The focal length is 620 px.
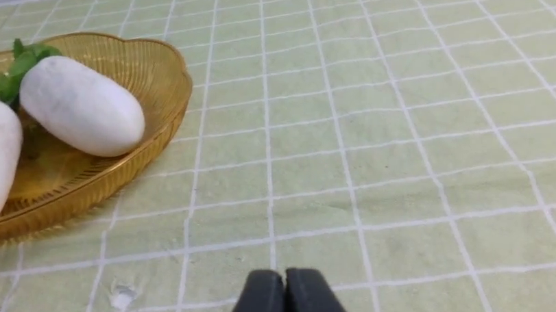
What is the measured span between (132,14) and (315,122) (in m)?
0.320

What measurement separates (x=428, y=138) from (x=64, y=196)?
223 mm

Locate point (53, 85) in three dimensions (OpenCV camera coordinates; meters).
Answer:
(-0.154, -0.049, 0.423)

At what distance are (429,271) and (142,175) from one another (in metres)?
0.197

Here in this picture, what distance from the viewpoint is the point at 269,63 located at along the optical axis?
51.6 cm

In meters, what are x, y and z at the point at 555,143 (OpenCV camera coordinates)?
(0.164, -0.008, 0.373)

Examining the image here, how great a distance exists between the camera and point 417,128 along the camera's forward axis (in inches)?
16.02

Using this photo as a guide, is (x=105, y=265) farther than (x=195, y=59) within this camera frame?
No

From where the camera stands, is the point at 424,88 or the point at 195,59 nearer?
the point at 424,88

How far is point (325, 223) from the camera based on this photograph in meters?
0.344

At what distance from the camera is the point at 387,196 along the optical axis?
1.159ft

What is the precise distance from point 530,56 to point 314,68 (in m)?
0.160

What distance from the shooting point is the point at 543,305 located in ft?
0.918

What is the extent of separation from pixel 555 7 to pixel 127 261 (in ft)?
1.324

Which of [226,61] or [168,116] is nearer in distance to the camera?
[168,116]

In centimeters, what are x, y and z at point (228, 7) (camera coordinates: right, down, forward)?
(-5.0, -15.2, 63.4)

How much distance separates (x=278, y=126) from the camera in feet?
1.423

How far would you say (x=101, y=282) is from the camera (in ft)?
1.089

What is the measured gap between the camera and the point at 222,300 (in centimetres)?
30.9

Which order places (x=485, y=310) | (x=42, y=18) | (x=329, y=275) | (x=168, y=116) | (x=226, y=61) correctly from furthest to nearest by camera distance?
1. (x=42, y=18)
2. (x=226, y=61)
3. (x=168, y=116)
4. (x=329, y=275)
5. (x=485, y=310)

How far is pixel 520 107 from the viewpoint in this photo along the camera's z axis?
1.342 ft

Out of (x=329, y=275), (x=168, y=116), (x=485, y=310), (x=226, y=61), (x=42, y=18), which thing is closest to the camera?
(x=485, y=310)

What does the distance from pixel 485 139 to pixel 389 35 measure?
0.170 m
